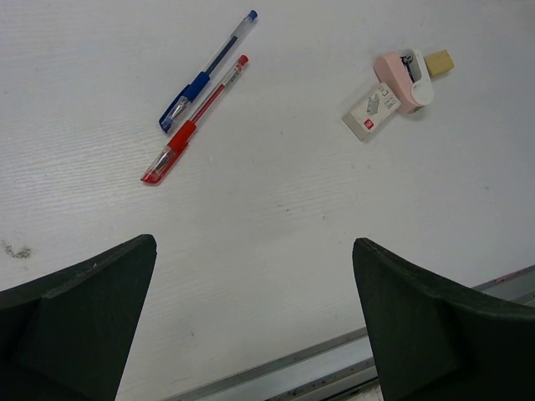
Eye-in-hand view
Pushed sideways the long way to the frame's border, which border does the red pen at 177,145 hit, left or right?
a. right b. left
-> a. right
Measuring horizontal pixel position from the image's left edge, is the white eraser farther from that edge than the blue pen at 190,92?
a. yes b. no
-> a. yes
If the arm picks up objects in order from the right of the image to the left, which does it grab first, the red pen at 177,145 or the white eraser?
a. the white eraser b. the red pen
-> a. the white eraser
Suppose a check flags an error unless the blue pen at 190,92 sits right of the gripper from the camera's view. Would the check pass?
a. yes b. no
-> b. no
